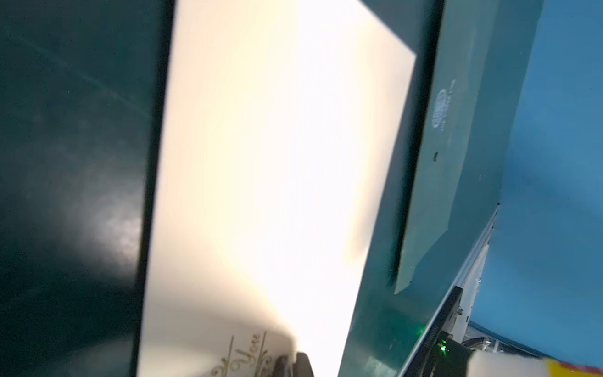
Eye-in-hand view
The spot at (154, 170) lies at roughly 6 centimetres from the camera.
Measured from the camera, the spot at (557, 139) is 44 centimetres away.
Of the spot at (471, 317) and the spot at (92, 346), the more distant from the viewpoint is the spot at (471, 317).
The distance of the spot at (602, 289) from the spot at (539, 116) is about 34 centimetres.
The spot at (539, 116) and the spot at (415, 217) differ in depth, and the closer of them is the spot at (415, 217).
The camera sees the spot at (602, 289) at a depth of 55 centimetres.
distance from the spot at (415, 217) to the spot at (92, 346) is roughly 18 centimetres
